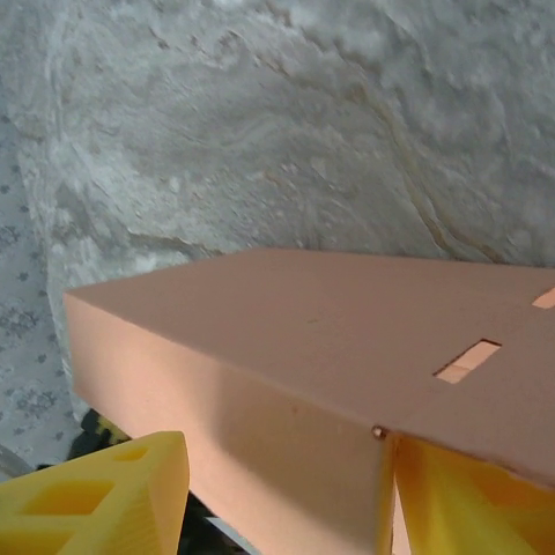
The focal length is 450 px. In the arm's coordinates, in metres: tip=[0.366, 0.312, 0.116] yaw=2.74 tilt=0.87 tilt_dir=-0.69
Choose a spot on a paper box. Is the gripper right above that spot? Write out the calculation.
Paper box: pixel (288, 359)
Going straight down, the gripper lands at: (291, 448)
Error right in the image ≈ -0.005 m
Error up in the image ≈ 0.017 m
Image right, in the arm's axes = (cos(yaw), sin(yaw)) = (cos(2.74), sin(2.74)) = (-0.920, 0.391)
Image up, in the arm's axes = (-sin(yaw), cos(yaw)) = (-0.391, -0.920)
Move = error right × image right + error up × image up = -0.005 × (-0.920, 0.391) + 0.017 × (-0.391, -0.920) = (-0.002, -0.018) m
Goal = tip + move = (0.366, 0.312) + (-0.002, -0.018) = (0.364, 0.294) m
Distance to move = √((-0.002)² + (-0.018)²) = 0.018 m
Lined up (within 0.02 m)? 0.018 < 0.02, so yes
